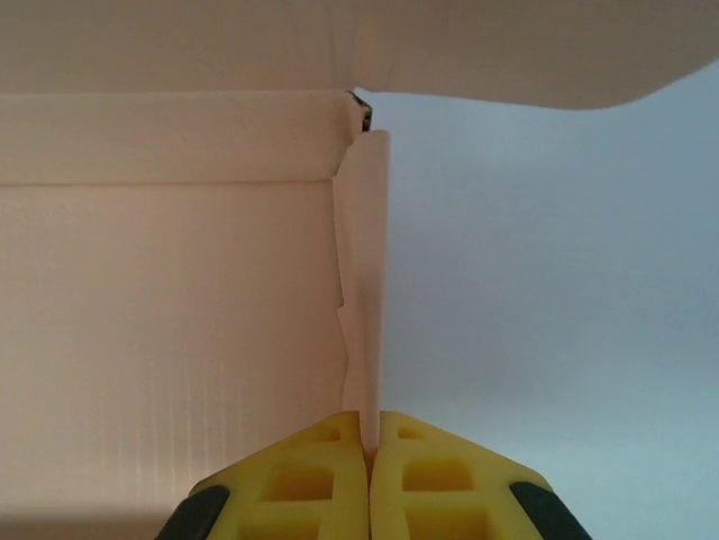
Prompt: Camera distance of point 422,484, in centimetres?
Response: It's 7.2cm away.

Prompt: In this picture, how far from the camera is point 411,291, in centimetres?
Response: Roughly 12.7cm from the viewpoint.

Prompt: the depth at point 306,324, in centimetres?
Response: Around 12.3cm.

